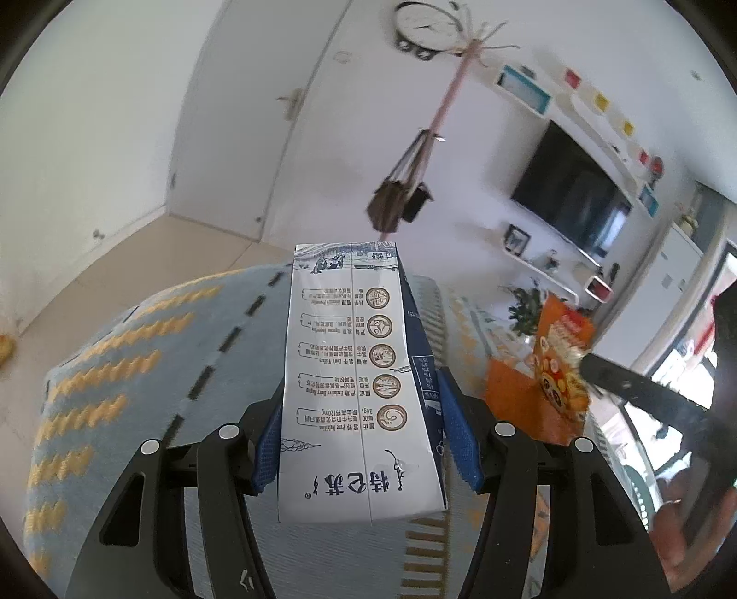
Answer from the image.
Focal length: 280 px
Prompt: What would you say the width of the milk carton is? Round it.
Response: 6 cm

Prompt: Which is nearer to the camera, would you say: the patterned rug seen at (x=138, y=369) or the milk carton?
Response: The milk carton

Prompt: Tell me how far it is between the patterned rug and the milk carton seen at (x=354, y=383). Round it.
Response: 13 cm

